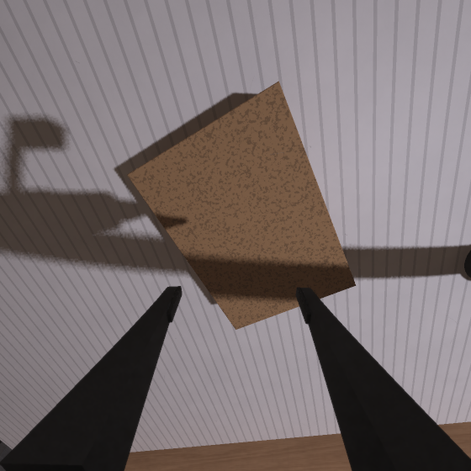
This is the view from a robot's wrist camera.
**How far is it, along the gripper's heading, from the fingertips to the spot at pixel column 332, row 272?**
5.2 inches

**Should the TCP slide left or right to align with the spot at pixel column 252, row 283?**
right

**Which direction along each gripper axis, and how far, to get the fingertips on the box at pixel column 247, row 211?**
right 0.4 inches / up 0.1 inches / forward 5.3 inches

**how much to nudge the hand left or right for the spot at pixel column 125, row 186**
left 6.3 inches

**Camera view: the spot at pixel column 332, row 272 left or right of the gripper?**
right

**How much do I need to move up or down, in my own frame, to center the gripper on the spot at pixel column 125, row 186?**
up 0.7 inches

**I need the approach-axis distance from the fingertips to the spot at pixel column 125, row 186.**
7.9 inches

